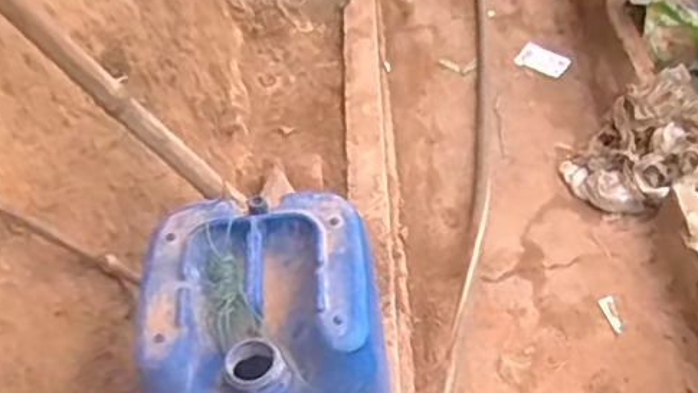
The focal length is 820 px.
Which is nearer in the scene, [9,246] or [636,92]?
[9,246]

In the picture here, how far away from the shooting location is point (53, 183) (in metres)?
1.094

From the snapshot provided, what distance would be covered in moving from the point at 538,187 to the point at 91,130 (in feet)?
3.364

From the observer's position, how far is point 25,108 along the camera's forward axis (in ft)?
3.612

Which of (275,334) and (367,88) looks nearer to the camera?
(275,334)

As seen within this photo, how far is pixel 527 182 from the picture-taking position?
1875 mm

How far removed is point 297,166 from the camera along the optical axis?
1.663 m

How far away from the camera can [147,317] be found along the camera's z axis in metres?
0.892

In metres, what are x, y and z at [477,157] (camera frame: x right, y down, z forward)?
(0.306, -0.092, 1.947)

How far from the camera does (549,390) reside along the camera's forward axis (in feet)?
4.864

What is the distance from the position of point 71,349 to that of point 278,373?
0.285 meters

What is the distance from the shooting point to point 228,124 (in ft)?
5.630

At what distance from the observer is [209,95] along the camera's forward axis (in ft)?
5.400

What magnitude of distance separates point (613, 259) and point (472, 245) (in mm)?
306

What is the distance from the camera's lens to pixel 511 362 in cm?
153.9

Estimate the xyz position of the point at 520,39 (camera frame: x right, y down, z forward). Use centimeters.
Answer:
(47.8, -43.4, 228.4)

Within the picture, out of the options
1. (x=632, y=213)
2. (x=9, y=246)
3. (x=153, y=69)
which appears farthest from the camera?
(x=632, y=213)

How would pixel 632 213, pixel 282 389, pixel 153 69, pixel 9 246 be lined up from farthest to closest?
pixel 632 213 → pixel 153 69 → pixel 9 246 → pixel 282 389

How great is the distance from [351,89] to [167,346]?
1.106 metres

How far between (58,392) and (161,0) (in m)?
0.832

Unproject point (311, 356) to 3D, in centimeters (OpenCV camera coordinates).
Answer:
(-3.7, 16.6, 85.5)

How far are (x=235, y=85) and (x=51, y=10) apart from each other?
61.4 cm
